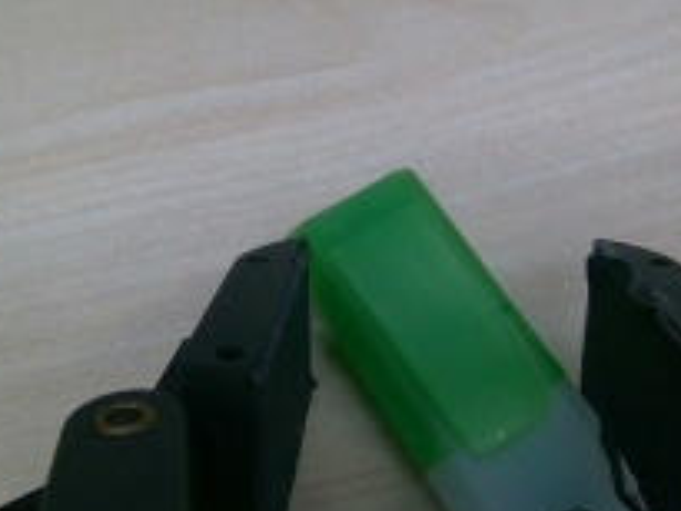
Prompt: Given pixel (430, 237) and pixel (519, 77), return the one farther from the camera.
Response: Pixel (519, 77).

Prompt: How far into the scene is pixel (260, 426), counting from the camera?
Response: It's 0.069 m away.

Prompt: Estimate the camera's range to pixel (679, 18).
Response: The depth is 0.134 m.

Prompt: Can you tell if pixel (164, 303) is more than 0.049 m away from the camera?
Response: Yes

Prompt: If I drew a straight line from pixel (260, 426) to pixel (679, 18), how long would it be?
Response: Around 0.115 m, point to point.

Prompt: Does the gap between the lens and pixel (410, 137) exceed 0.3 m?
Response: No

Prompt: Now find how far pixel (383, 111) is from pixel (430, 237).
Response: ~0.035 m

